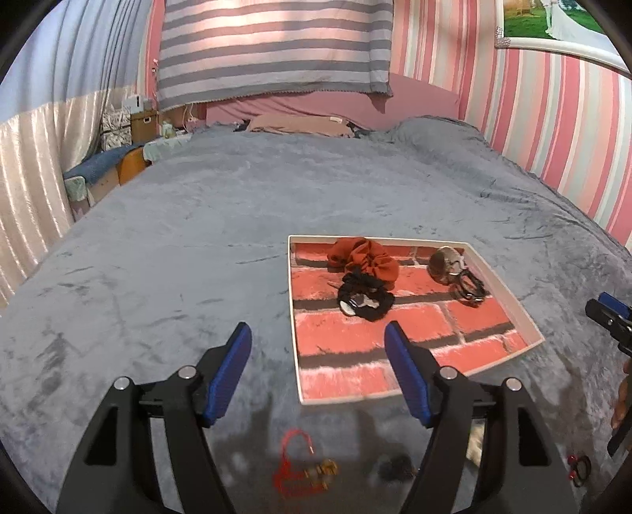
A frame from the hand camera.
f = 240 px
Prompt: Distance from the grey blanket at (152, 280) to the orange scrunchie at (350, 252)? Report lengths in centimetres. Digits only.
Response: 27.8

Prompt: open gripper how much for the black scrunchie at (356, 282)? Report lengths in centimetres. Digits only.
Response: 6.4

Prompt: Find the distance between the orange scrunchie at (350, 252) and the camera. Report lengths in centimetres. Digits only.
Response: 31.0

